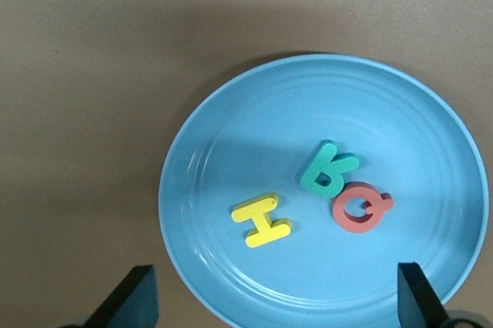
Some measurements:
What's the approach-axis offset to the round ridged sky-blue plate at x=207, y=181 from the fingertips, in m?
0.097

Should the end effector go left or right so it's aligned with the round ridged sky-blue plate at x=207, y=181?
left

